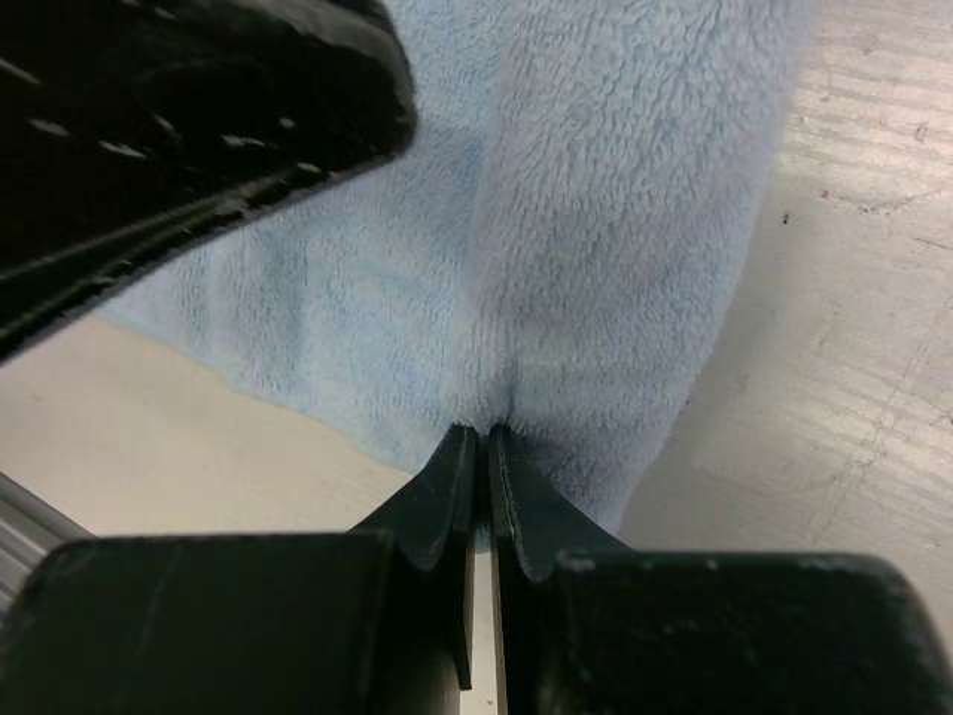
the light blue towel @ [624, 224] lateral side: right
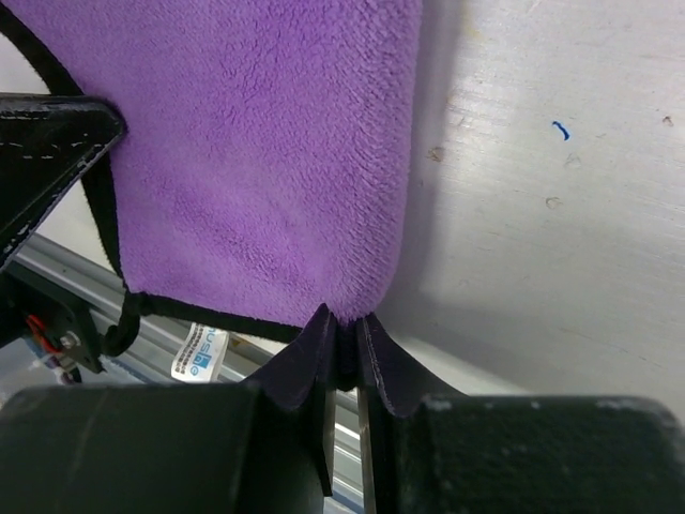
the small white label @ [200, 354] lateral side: left
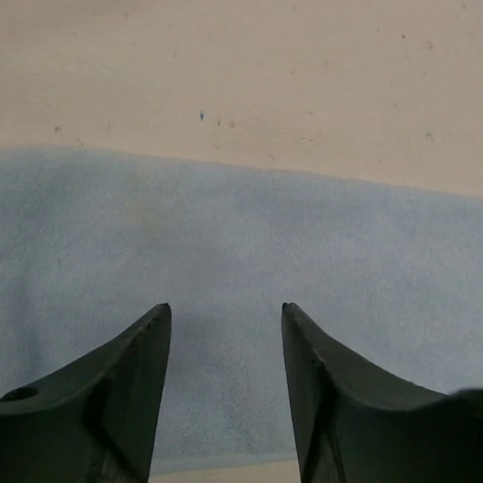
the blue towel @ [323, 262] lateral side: right
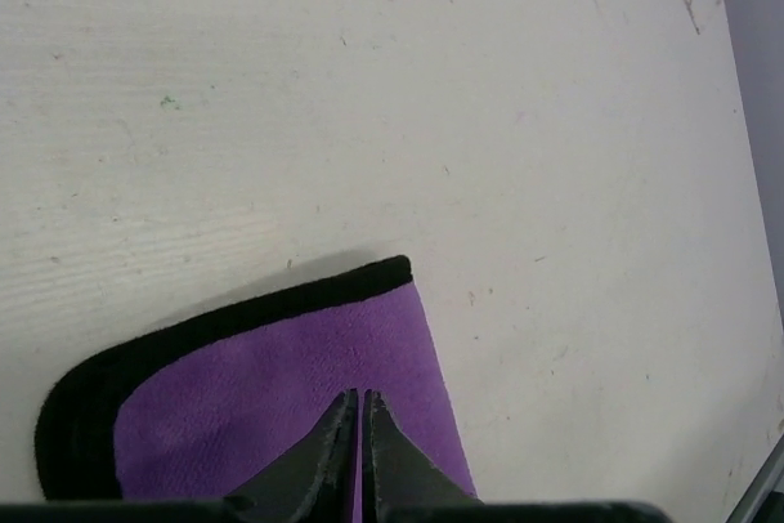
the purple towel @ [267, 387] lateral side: left
